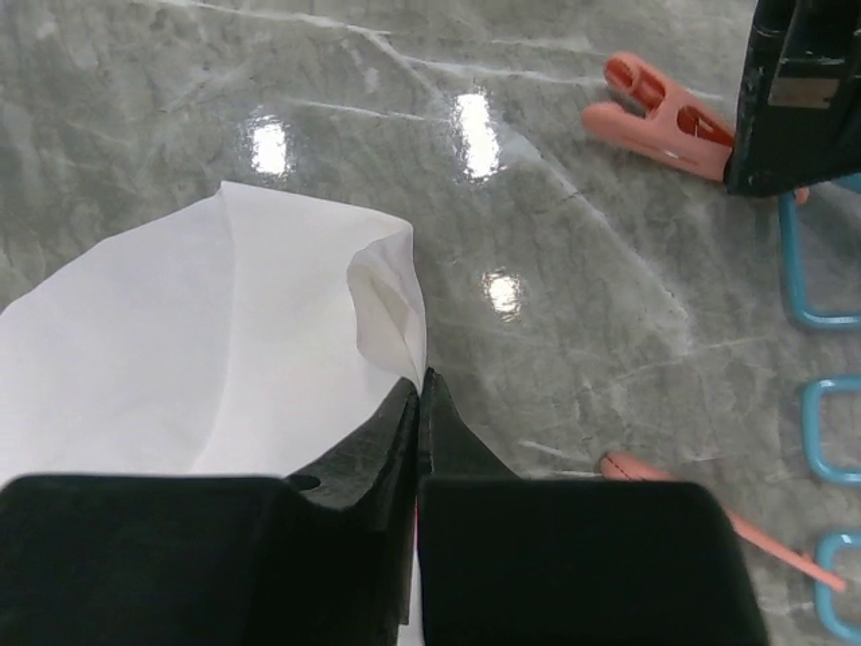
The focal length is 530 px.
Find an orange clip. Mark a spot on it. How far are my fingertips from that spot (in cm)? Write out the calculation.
Where the fingertips would meet: pixel (421, 385), depth ≈ 14.9 cm
Orange clip: pixel (680, 133), depth ≈ 17.0 cm
Ahead = object depth - fingertip depth = 17.0 - 14.9 = 2.1 cm
Right of the fingertips ≈ 8.3 cm
Down from the fingertips ≈ -7.9 cm
Total distance = sqrt(ahead^2 + right^2 + down^2) = sqrt(2.1^2 + 8.3^2 + (-7.9)^2) = 11.6 cm
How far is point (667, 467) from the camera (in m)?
0.176
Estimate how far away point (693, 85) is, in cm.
18.4
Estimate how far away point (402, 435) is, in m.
0.099
